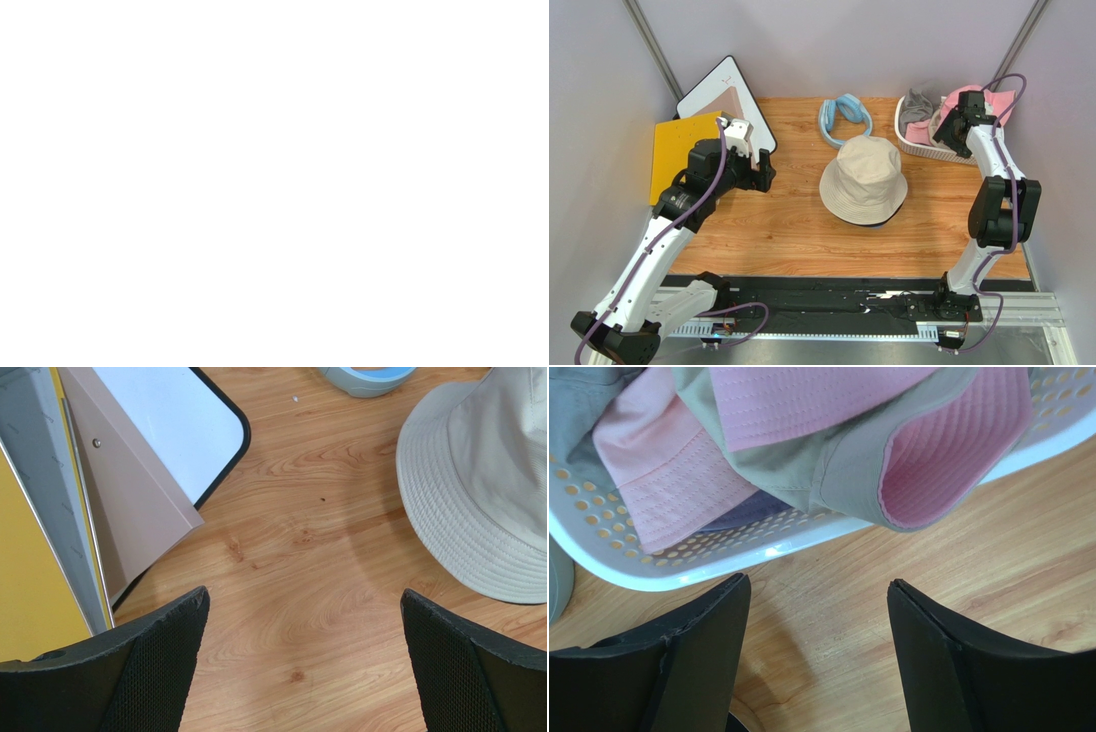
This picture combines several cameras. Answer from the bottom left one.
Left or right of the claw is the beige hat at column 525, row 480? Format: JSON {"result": "right"}
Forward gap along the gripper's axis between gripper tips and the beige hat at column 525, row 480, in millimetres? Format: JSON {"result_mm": 124}
